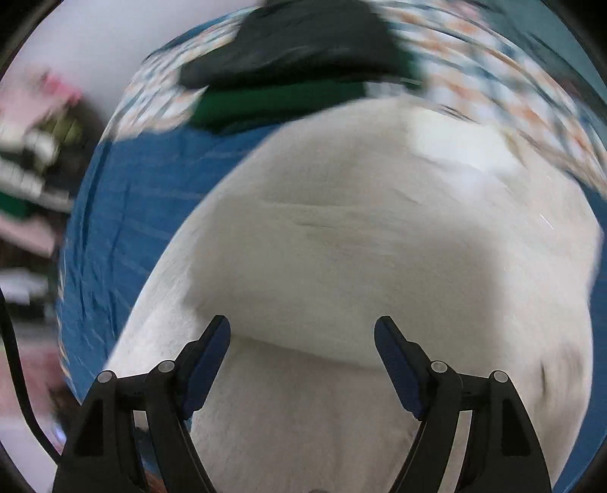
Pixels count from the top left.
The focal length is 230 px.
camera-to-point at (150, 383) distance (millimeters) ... 64
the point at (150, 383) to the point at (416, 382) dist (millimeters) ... 95
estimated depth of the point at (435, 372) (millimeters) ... 69
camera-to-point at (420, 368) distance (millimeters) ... 73
